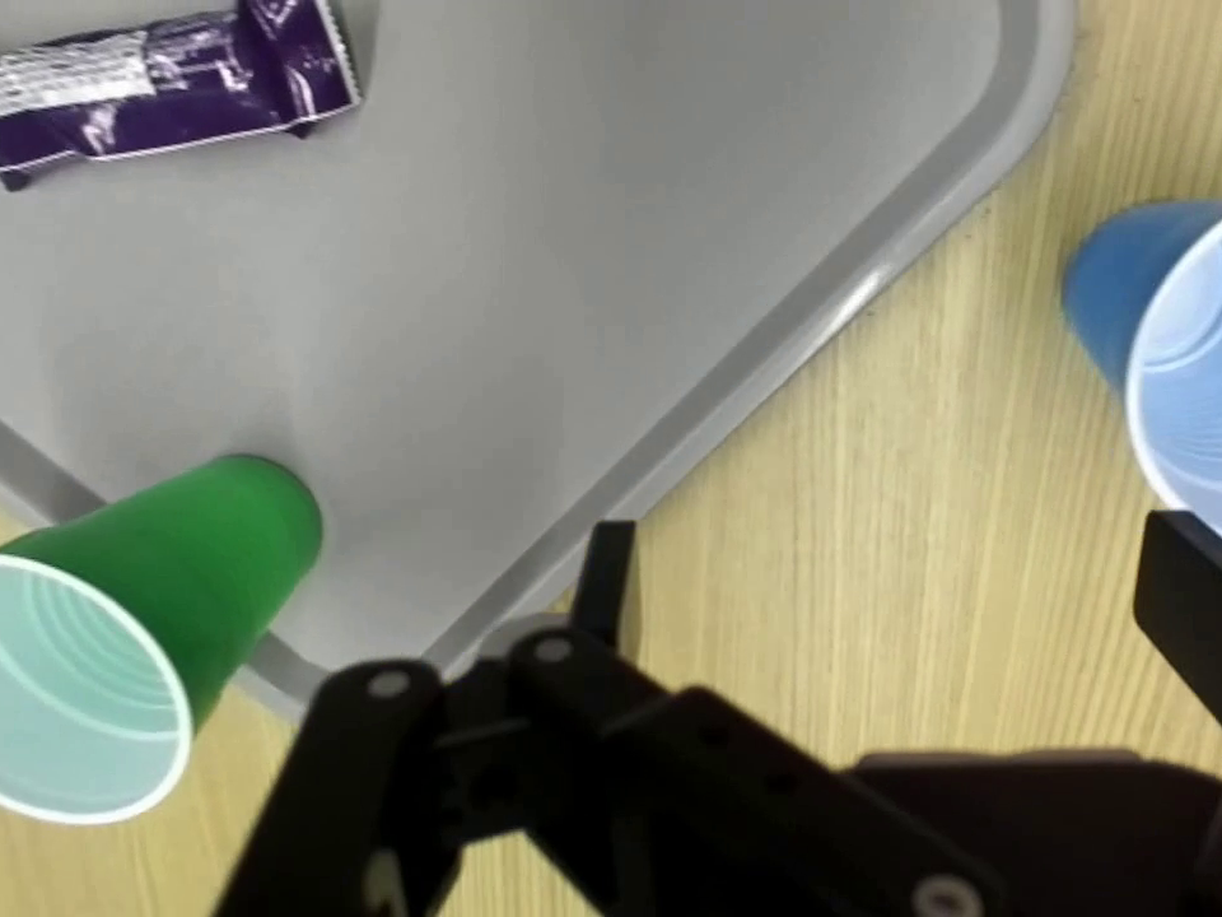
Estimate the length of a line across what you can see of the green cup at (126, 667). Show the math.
Actual size ≈ 8.5 cm
Opposite edges: (73, 521), (170, 789)
Size in the image = √((170 − 73)² + (789 − 521)²) = 285 px
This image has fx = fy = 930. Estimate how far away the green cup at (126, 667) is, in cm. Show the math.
Distance = focal length × actual size ÷ size in the image = 930 × 8.5 ÷ 285 = 27.7 cm
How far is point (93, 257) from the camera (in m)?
0.35
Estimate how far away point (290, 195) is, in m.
0.33
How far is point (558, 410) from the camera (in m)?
0.35
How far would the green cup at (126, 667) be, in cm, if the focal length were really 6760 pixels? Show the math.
Distance = focal length × actual size ÷ size in the image = 6760 × 8.5 ÷ 285 = 201.6 cm
